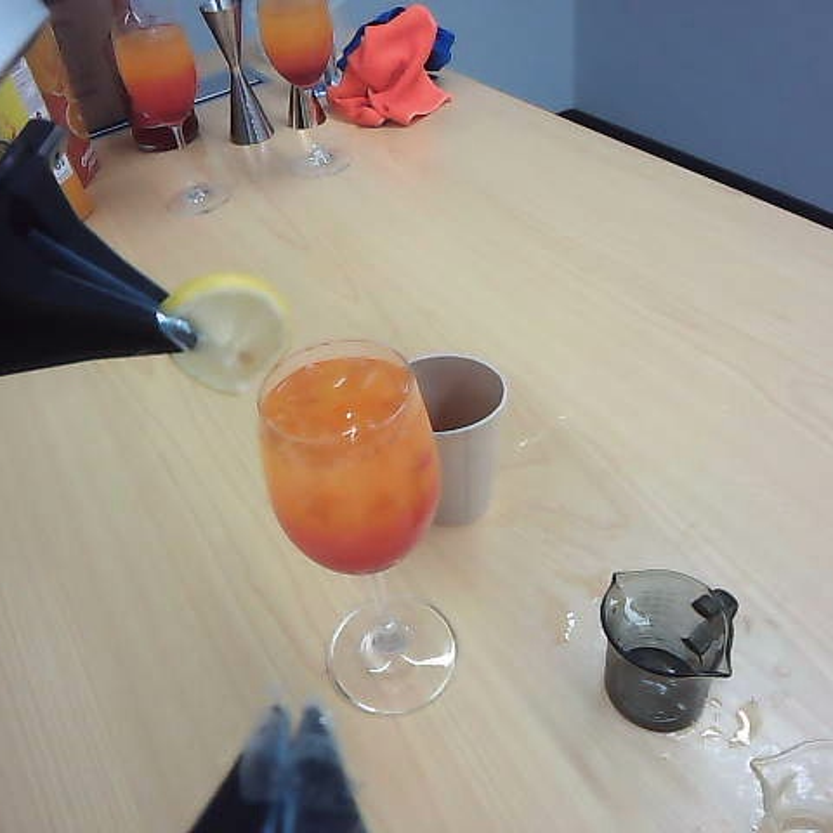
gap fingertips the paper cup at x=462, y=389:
42 cm
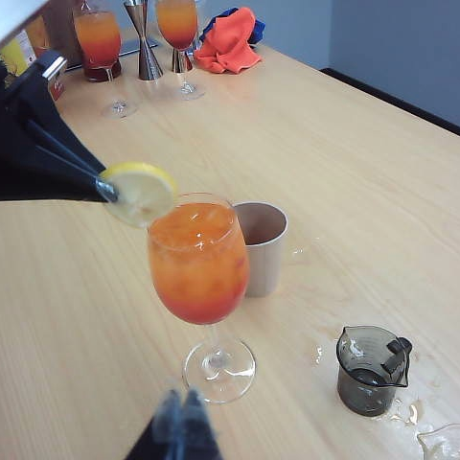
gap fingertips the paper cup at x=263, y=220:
41 cm
